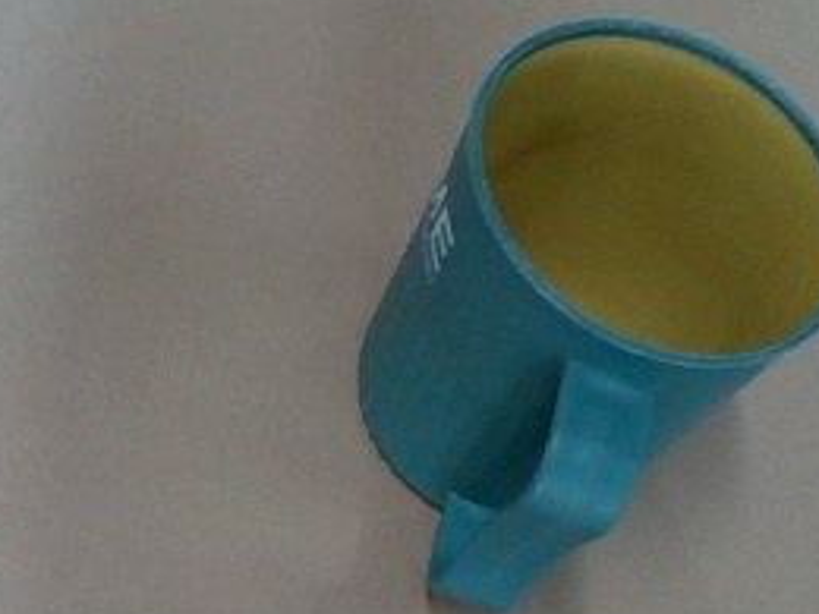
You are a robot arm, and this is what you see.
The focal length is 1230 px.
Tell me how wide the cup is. 2.7 inches
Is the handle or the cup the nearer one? the handle
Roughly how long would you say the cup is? 4.5 inches
